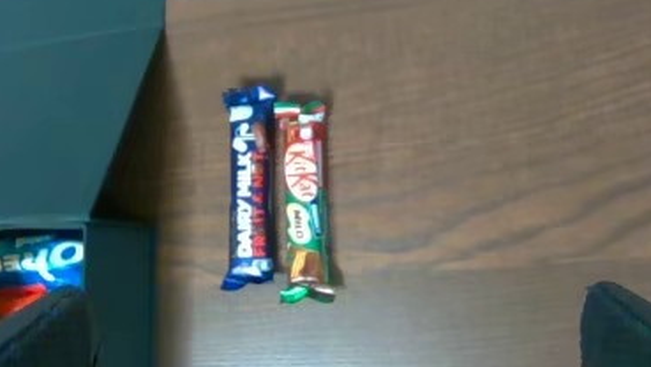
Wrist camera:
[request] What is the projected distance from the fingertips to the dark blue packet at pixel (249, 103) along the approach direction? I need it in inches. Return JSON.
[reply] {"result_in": 12.6}
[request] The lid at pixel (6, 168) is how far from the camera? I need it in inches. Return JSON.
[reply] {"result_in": 16.7}
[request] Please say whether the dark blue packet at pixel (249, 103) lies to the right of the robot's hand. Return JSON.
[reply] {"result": false}
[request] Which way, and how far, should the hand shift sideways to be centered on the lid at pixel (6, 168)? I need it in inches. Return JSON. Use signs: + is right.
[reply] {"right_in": -9.5}
